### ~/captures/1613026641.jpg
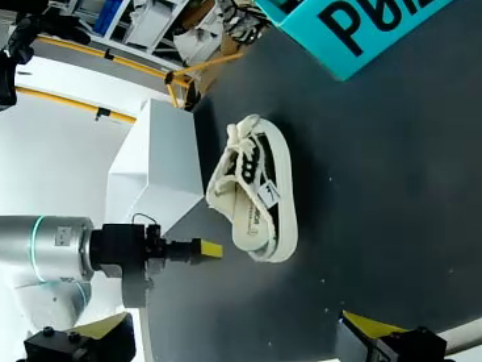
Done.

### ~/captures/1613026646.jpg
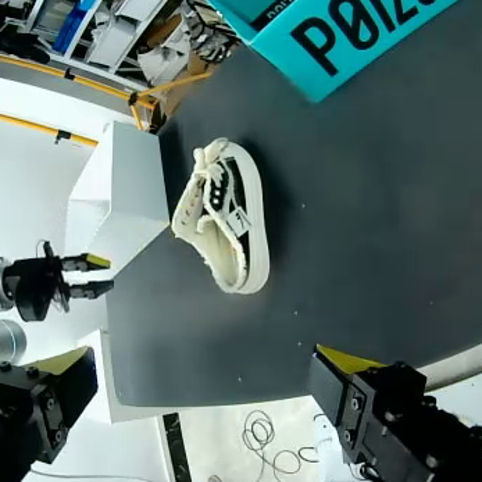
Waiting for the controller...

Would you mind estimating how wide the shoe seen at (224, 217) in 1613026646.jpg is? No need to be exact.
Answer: approximately 14 cm
